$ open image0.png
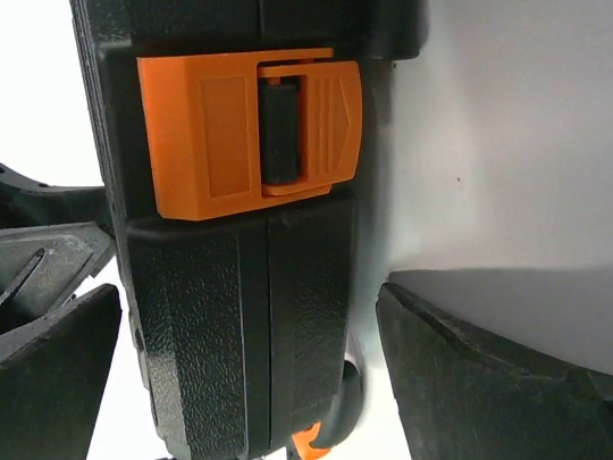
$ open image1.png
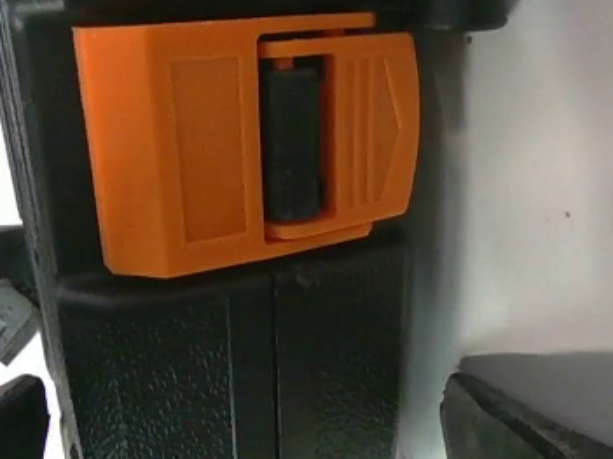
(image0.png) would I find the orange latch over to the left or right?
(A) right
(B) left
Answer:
B
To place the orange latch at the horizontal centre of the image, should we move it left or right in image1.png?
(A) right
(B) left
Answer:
A
